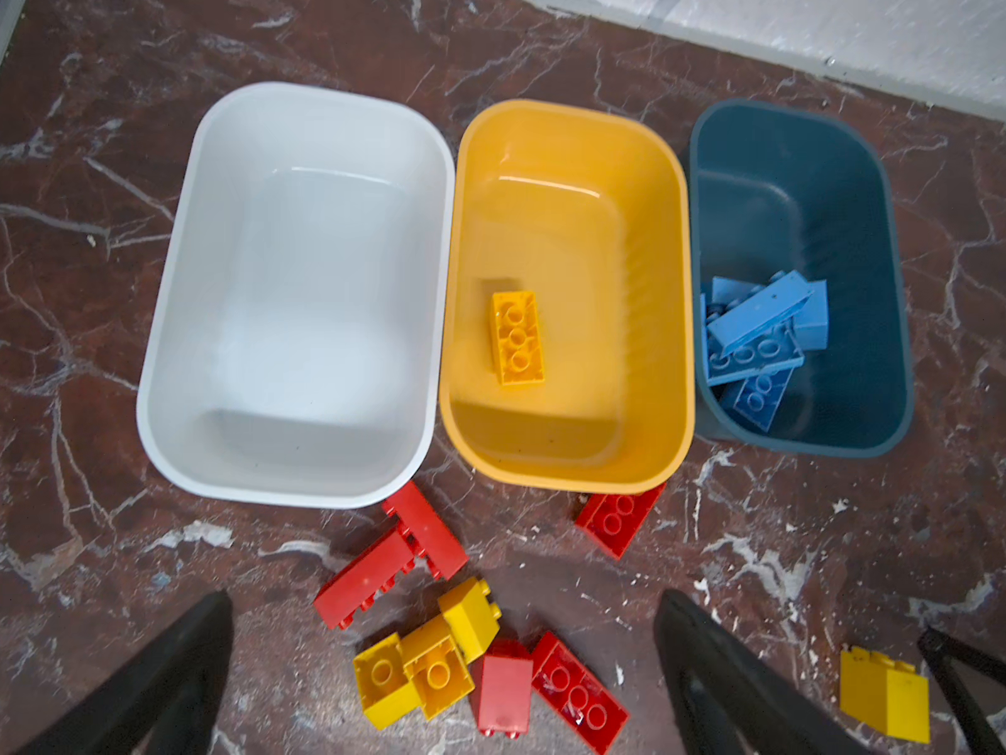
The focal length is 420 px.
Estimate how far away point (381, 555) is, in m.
0.265
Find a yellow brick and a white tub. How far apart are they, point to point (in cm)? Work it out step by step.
Yellow brick: at (468, 611), depth ≈ 26.6 cm
White tub: at (288, 386), depth ≈ 30.4 cm
Difference across the image ≈ 18.2 cm
Depth difference = 30.4 - 26.6 = 3.8 cm
Straight-line distance = √(difference across the image² + depth difference²) = √(18.2² + 3.8²) = 18.6 cm
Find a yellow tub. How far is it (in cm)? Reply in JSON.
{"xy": [573, 192], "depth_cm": 35.7}
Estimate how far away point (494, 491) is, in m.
0.311
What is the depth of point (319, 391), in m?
0.306
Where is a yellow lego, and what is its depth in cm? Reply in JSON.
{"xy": [883, 690], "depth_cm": 29.8}
